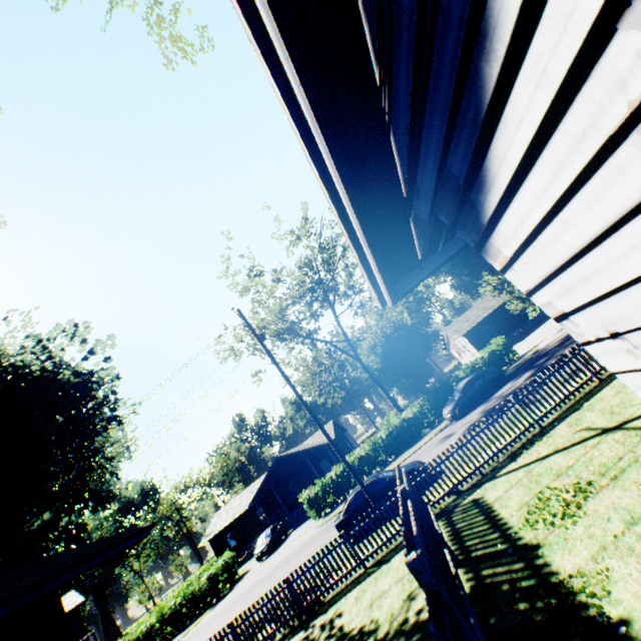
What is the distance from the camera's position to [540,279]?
2.01 m

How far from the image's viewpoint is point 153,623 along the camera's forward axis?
2605 centimetres

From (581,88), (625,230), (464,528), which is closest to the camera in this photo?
(581,88)

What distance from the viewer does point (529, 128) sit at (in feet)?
4.57

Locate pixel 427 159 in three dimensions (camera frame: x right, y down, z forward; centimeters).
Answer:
(72, -108, 215)

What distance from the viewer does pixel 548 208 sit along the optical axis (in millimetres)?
1596

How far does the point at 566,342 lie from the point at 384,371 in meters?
50.8

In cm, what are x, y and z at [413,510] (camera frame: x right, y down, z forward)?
(200, 410, 693)

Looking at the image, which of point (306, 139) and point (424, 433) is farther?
point (424, 433)

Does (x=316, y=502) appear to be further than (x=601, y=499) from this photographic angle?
Yes

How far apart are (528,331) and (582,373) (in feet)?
106

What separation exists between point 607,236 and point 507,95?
0.76m

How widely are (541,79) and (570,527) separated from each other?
753cm

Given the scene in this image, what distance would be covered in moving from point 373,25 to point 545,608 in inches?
286

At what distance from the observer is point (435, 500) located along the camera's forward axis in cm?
1081

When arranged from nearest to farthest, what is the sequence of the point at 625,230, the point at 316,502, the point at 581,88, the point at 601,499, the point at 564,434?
1. the point at 581,88
2. the point at 625,230
3. the point at 601,499
4. the point at 564,434
5. the point at 316,502

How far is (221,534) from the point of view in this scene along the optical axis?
40.2 meters

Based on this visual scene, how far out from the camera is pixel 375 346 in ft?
220

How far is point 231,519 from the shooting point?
39.4 m

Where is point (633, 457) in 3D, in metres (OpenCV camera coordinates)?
(6.12, 2.67, 6.27)

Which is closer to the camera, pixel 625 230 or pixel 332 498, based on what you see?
pixel 625 230

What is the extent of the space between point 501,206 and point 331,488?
28.6m

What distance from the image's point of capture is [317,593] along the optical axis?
10859 mm
